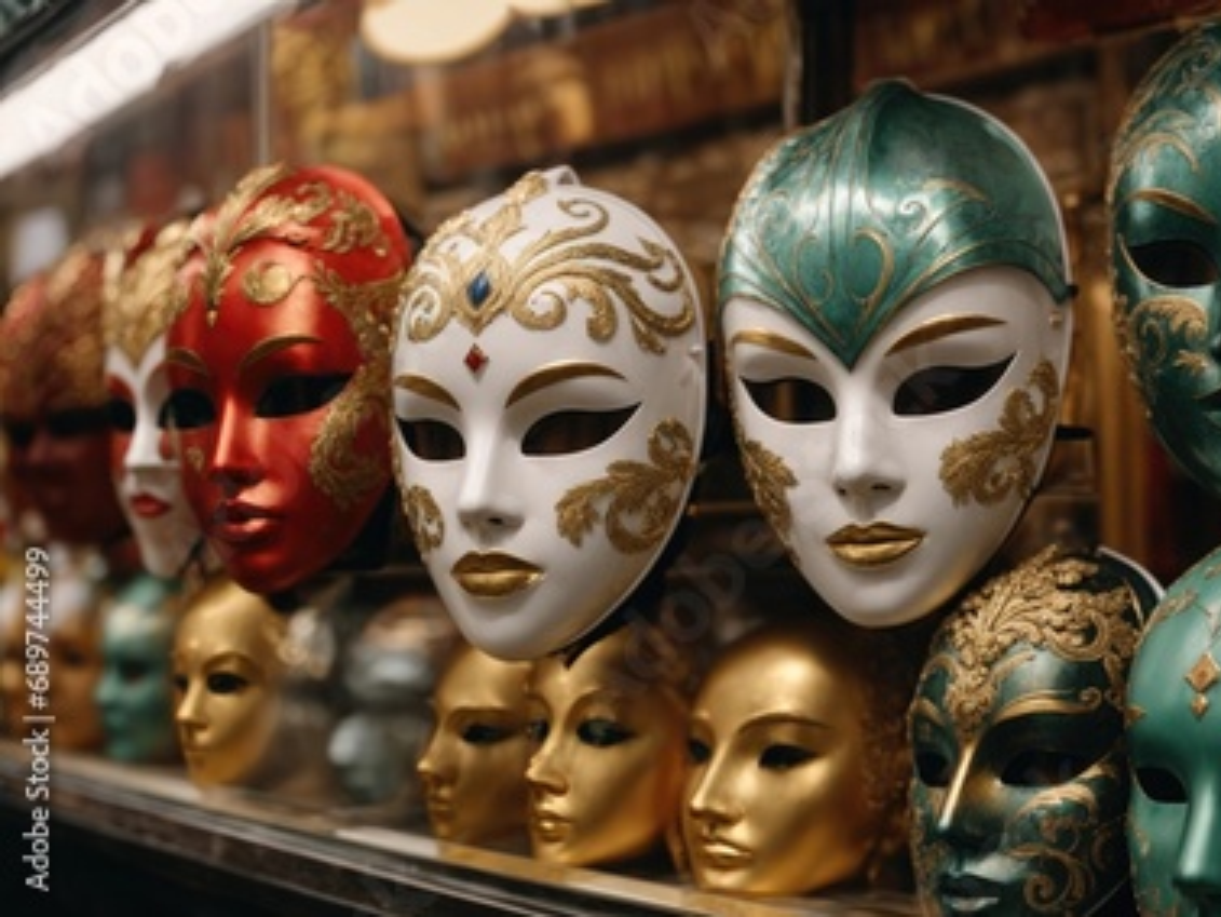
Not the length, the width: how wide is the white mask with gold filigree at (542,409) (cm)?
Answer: 14.8 centimeters
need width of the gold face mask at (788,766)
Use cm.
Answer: 9.9 centimeters
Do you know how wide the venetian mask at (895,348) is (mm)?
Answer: 153 millimeters
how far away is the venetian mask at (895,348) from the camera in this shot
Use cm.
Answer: 132.8 centimeters
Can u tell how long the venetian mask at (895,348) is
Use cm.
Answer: 24.1 centimeters
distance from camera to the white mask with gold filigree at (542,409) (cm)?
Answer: 142.3 centimeters
